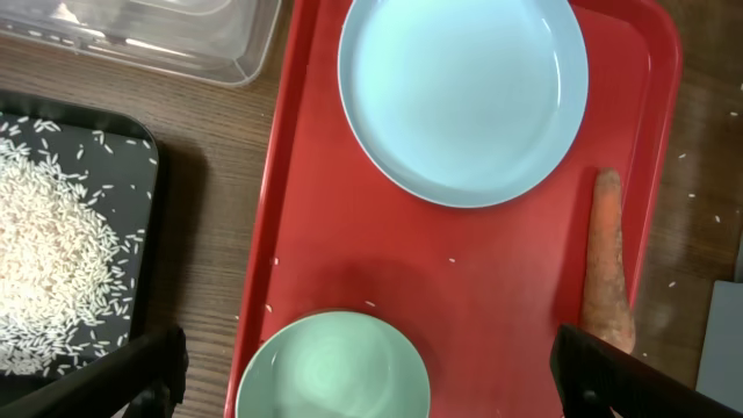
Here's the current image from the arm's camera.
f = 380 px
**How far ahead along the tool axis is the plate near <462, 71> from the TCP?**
22.4 cm

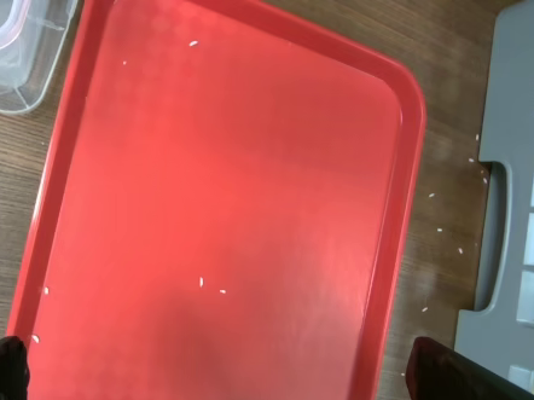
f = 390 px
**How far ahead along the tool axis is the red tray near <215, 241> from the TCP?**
19.8 cm

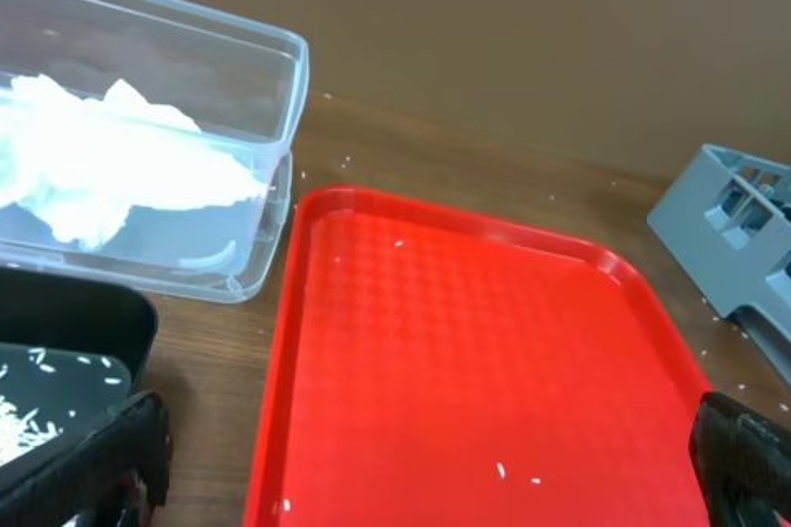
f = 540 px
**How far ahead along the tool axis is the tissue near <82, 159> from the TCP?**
19.2 cm

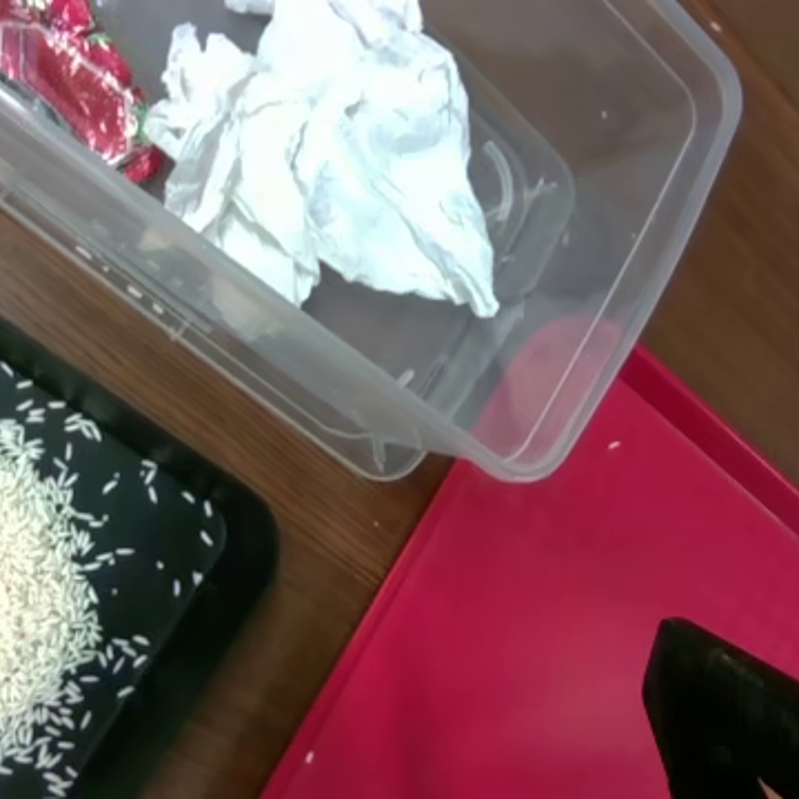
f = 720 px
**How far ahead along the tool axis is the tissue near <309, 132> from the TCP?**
24.3 cm

